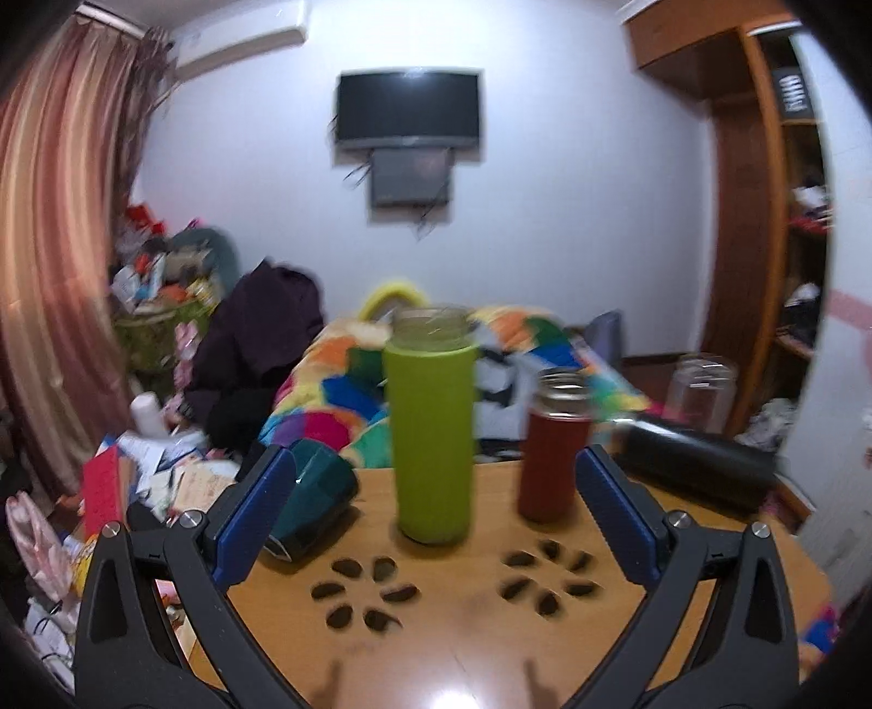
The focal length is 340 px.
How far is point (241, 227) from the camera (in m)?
1.526
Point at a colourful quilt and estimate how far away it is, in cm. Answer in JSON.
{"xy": [331, 400], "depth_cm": 65.4}
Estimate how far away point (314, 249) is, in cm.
163.0
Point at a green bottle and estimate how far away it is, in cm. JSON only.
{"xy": [431, 353], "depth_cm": 19.9}
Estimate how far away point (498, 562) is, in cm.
21.9
